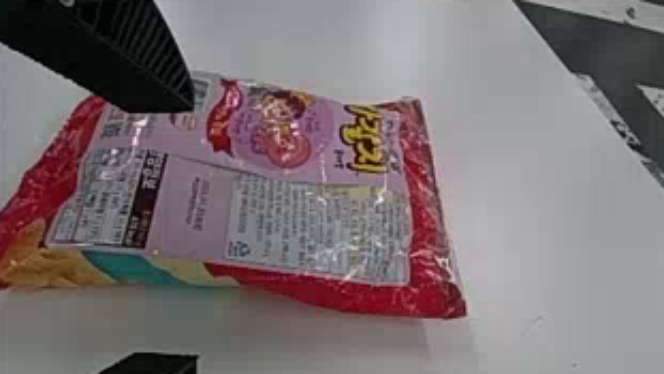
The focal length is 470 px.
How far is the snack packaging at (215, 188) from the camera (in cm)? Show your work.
True size: about 23.2 cm
Edge pixels: (24, 175), (440, 204)
Apparent size = sqrt((440 - 24)^2 + (204 - 175)^2) = 417 px
Depth = focal length * true size / apparent size = 470 * 23.2 / 417 = 26.1 cm
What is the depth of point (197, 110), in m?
0.27
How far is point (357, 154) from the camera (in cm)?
28.7
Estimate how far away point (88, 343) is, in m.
0.22
